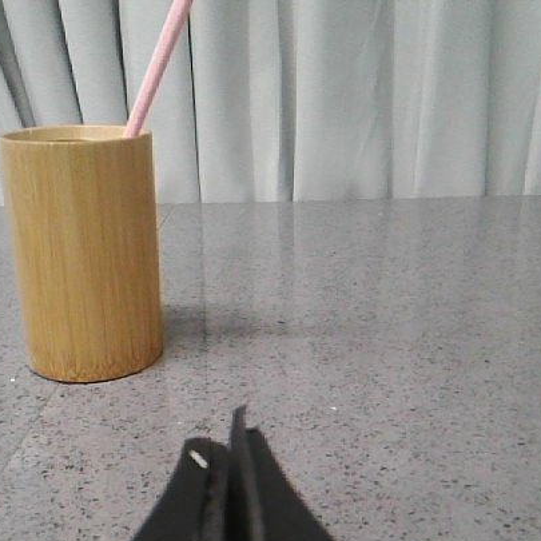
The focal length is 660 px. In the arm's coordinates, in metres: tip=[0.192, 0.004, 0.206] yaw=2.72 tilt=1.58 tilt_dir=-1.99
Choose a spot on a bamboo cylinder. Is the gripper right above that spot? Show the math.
Bamboo cylinder: at (84, 251)
Where the gripper would land: below the image
Gap right in the image ≈ -0.071 m
Gap up in the image ≈ 0.227 m
Image right, in the arm's axes = (cos(yaw), sin(yaw)) = (cos(2.72), sin(2.72)) = (-0.912, 0.409)
Image up, in the arm's axes = (-sin(yaw), cos(yaw)) = (-0.409, -0.912)
Move = gap right × image right + gap up × image up = -0.071 × (-0.912, 0.409) + 0.227 × (-0.409, -0.912) = (-0.028, -0.236) m
New position = tip + move = (0.192, 0.004) + (-0.028, -0.236) = (0.164, -0.232) m
Distance to move = √((-0.028)² + (-0.236)²) = 0.238 m
Lined up (within 0.02 m)? 0.238 ≥ 0.02, so no
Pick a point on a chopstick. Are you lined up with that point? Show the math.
Chopstick: at (156, 64)
Where the gripper would land: below the image
Gap right in the image ≈ -0.026 m
Gap up in the image ≈ 0.243 m
Image right, in the arm's axes = (cos(yaw), sin(yaw)) = (cos(2.72), sin(2.72)) = (-0.912, 0.409)
Image up, in the arm's axes = (-sin(yaw), cos(yaw)) = (-0.409, -0.912)
Move = gap right × image right + gap up × image up = -0.026 × (-0.912, 0.409) + 0.243 × (-0.409, -0.912) = (-0.076, -0.232) m
New position = tip + move = (0.192, 0.004) + (-0.076, -0.232) = (0.116, -0.228) m
Distance to move = √((-0.076)² + (-0.232)²) = 0.244 m
Lined up (within 0.02 m)? 0.244 ≥ 0.02, so no
